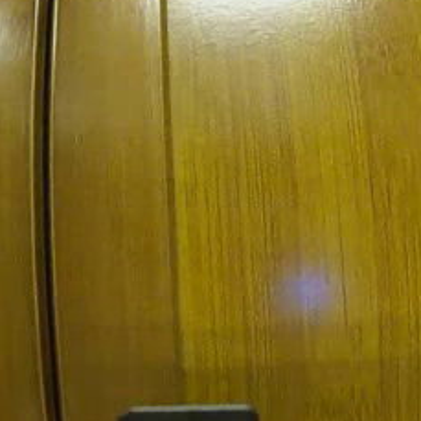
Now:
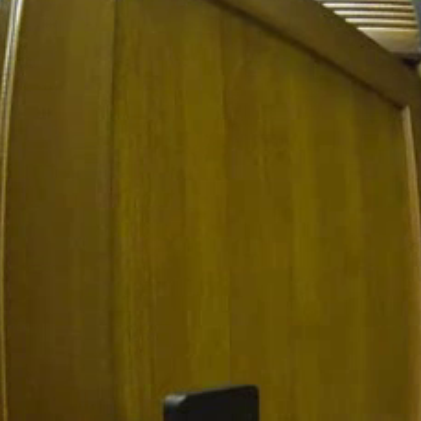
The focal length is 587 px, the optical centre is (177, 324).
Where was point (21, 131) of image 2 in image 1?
moved
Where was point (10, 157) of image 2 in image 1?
moved
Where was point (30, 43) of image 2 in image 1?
moved
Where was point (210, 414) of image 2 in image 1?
moved
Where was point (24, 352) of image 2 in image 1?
moved
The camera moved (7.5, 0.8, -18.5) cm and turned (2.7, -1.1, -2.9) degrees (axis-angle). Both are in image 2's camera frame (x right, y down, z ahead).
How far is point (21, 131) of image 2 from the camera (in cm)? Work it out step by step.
In image 1: it moved, so can't triangulate
Estimated depth ~ 13.3 cm
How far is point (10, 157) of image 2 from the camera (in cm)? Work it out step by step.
In image 1: it moved, so can't triangulate
Estimated depth ~ 13.1 cm
